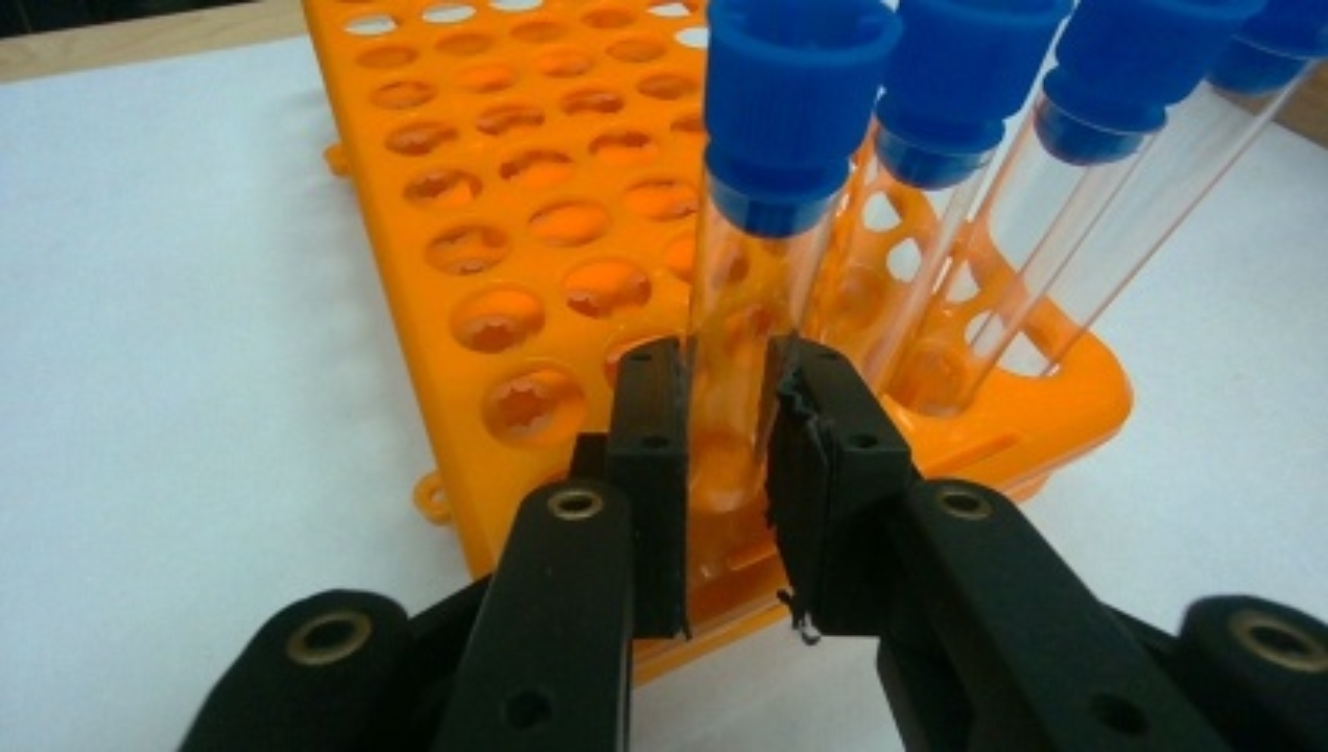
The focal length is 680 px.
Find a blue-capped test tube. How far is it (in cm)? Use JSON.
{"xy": [772, 67], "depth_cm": 4.7}
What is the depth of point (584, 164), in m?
0.166
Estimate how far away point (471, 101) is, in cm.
18.1
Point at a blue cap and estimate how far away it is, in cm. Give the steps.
Location: (790, 161)
Edges: (706, 119), (866, 119)
Size in pixels = 866 - 706 = 160 px
Real size ≈ 1.2 cm
Depth = focal length * real size / size in pixels = 680 * 1.2 / 160 = 5.1 cm
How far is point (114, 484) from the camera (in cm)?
16.1
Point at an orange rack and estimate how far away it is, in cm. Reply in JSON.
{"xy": [518, 101], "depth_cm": 18.3}
